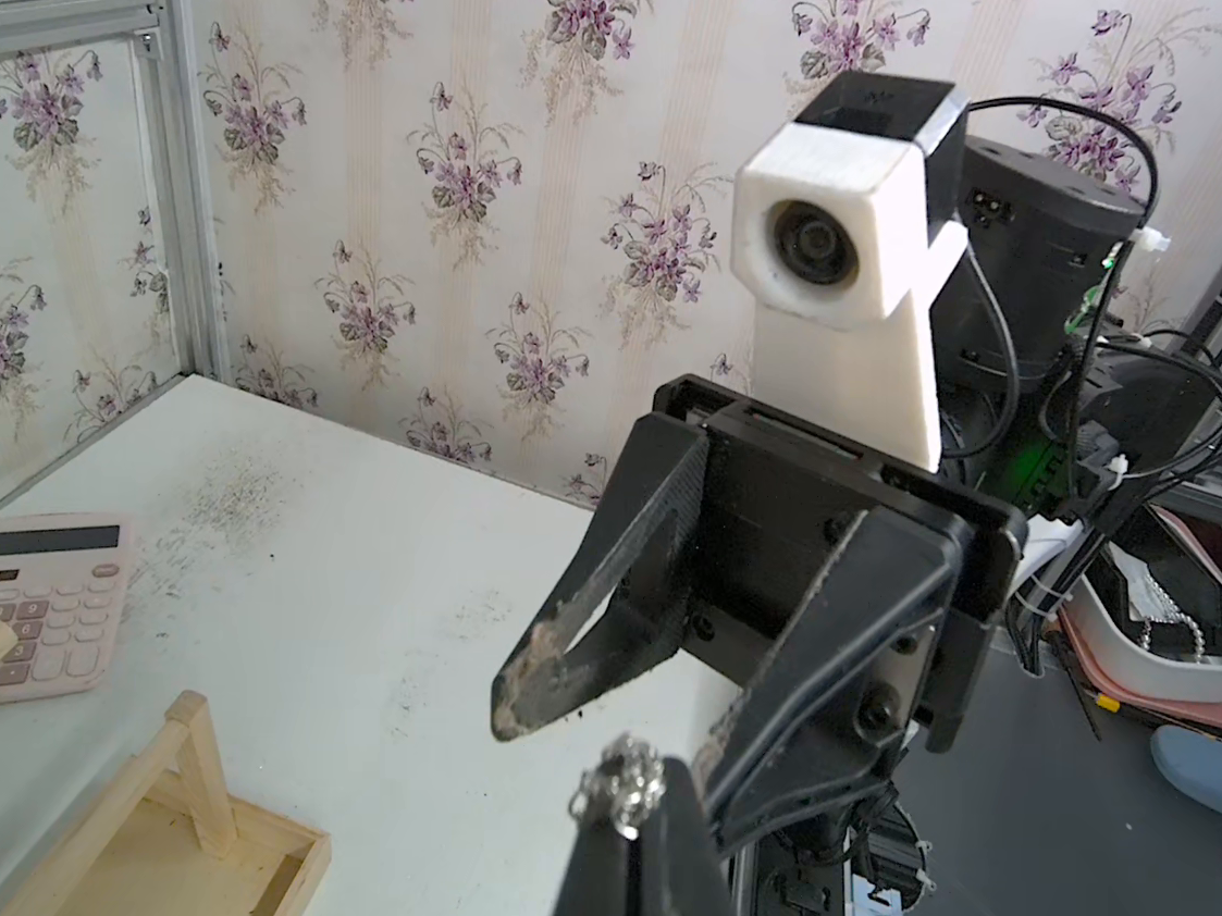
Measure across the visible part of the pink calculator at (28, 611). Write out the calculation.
Physical span ~ 15.0 cm
Edge pixels: (25, 516), (31, 697)
Span in pixels = sqrt((31 - 25)**2 + (697 - 516)**2) = 181 px
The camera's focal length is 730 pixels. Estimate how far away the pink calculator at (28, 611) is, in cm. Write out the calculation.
Distance from the camera = focal length * physical span / span in pixels = 730 * 15.0 / 181 = 60.5 cm
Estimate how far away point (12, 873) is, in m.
0.467
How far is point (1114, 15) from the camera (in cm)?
57.7
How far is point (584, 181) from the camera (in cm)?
73.4
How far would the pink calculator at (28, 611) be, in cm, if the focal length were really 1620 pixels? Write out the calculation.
Distance from the camera = focal length * physical span / span in pixels = 1620 * 15.0 / 181 = 134.3 cm
